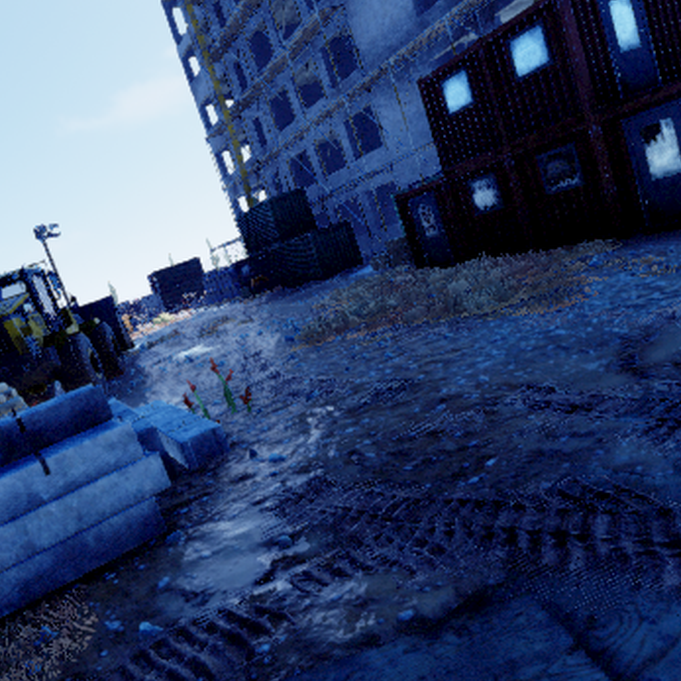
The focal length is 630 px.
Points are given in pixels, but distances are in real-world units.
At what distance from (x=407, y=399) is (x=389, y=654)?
4.60 meters

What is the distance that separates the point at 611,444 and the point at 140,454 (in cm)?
412

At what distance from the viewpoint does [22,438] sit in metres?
5.87

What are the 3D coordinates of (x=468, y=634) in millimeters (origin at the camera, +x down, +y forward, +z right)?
(1530, 3273, 639)

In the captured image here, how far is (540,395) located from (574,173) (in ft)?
31.5

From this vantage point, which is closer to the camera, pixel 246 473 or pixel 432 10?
pixel 246 473

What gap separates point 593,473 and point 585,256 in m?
9.90

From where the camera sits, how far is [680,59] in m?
15.0

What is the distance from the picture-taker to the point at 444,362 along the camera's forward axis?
8.92m

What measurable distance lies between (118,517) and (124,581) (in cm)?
81

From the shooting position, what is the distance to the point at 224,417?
392 inches

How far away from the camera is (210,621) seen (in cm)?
413

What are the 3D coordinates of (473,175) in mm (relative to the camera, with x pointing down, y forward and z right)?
(-4265, 17200, 3371)

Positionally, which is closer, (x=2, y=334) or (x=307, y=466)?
(x=307, y=466)

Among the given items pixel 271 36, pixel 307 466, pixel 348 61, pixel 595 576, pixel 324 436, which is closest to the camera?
pixel 595 576

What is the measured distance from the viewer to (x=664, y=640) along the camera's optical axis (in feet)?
9.78

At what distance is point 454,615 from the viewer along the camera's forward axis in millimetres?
3561

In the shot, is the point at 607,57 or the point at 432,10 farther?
the point at 432,10

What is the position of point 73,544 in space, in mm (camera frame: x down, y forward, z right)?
(1897, 5478, -2481)

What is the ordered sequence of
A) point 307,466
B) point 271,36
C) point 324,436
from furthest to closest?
1. point 271,36
2. point 324,436
3. point 307,466

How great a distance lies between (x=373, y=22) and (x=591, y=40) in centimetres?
1928

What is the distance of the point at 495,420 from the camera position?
627cm

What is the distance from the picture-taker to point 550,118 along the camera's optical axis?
14663mm
